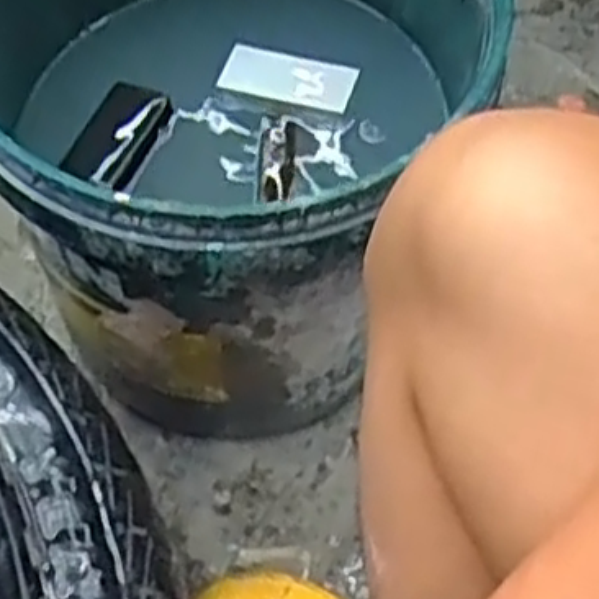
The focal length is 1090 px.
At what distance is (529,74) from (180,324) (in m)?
0.505

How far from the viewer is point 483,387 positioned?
34.6cm

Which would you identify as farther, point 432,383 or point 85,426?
point 85,426

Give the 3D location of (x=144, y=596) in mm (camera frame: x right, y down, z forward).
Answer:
(-68, 131, 490)

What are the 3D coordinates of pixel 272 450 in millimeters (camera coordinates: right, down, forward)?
(-19, 107, 784)

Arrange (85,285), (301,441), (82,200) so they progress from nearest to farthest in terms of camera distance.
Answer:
1. (82,200)
2. (85,285)
3. (301,441)

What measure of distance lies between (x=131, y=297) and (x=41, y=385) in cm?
8.5

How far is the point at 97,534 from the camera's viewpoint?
0.496 meters

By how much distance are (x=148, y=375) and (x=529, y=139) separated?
15.47 inches

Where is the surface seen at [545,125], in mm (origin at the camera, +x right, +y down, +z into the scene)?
(83, -59, 362)

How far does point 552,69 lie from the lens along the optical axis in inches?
38.84

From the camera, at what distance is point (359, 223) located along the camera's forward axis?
0.523m

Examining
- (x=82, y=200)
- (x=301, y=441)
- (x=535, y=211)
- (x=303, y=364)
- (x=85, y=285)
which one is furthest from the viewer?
(x=301, y=441)

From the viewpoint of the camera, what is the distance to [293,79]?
2.256 feet

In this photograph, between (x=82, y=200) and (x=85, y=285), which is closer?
(x=82, y=200)

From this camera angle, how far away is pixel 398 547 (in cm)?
40.6

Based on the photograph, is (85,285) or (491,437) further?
(85,285)

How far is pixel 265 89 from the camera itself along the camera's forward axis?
695 millimetres

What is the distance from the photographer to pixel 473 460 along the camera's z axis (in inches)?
14.05

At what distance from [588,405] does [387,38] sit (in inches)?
17.10

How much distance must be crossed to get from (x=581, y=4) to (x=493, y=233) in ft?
2.465

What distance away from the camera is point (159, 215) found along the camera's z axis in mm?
501

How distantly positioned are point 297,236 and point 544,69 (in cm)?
55.2
